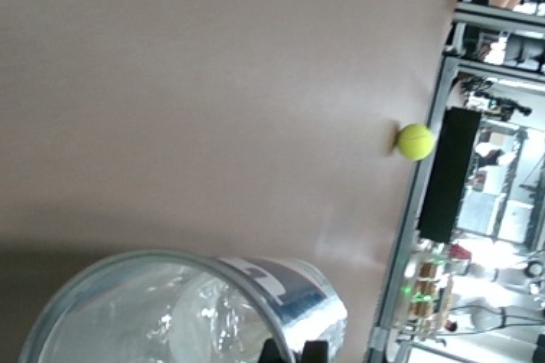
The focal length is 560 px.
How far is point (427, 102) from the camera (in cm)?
136.7
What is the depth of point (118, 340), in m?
0.18
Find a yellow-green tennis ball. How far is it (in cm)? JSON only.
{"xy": [414, 140], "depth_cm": 101.1}
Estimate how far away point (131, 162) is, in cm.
25.5
